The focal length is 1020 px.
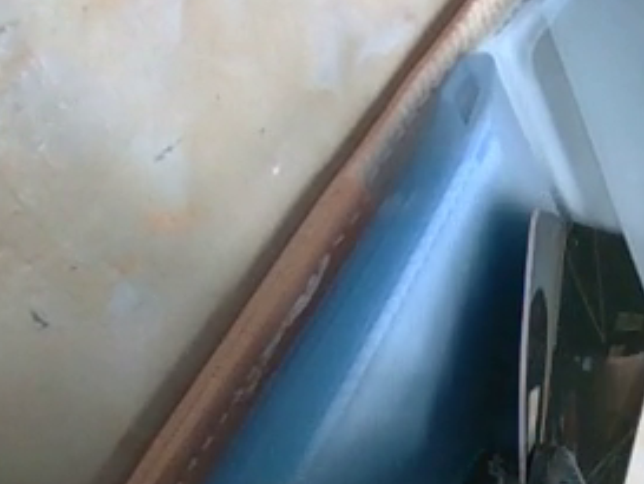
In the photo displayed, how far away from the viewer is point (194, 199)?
0.109 m

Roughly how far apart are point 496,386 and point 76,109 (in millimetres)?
70

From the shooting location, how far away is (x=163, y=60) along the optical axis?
10.1 cm

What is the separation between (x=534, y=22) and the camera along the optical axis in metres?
0.133

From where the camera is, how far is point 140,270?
10.6 centimetres

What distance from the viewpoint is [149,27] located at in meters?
0.099

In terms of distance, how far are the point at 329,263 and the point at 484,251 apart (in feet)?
0.071

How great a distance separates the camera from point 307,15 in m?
0.113

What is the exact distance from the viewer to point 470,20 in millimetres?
130

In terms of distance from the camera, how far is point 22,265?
0.097 metres

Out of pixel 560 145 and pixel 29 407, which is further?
pixel 560 145

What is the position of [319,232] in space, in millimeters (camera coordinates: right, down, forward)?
(0, -1, 122)

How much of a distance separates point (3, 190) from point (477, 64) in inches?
2.43

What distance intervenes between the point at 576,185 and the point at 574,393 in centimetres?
3.1

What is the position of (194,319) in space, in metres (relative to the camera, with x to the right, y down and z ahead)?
(-0.013, 0.008, 0.113)

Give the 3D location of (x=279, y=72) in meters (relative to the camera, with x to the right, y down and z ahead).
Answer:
(-0.004, -0.018, 0.112)

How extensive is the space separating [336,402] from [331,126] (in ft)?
0.103

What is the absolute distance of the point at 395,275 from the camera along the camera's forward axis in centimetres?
12.1
